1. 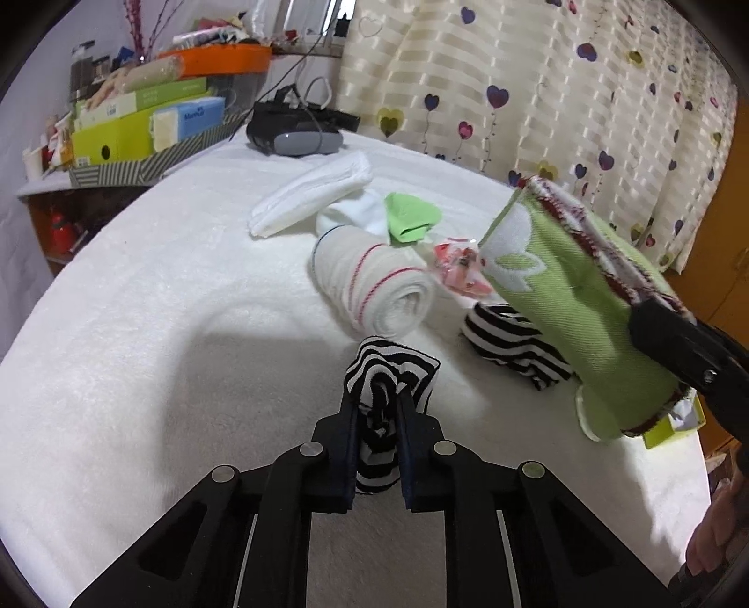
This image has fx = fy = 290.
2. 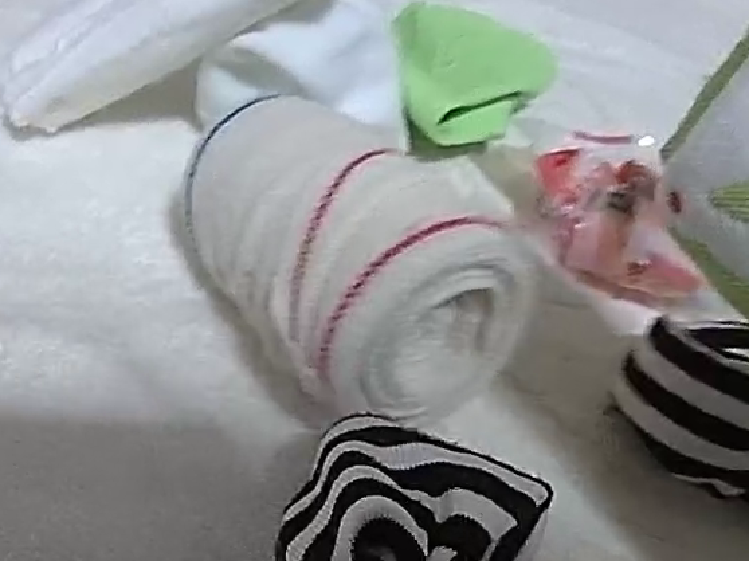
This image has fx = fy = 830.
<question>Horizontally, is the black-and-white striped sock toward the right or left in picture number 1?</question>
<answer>Right</answer>
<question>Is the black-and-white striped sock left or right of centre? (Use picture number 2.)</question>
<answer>Right</answer>
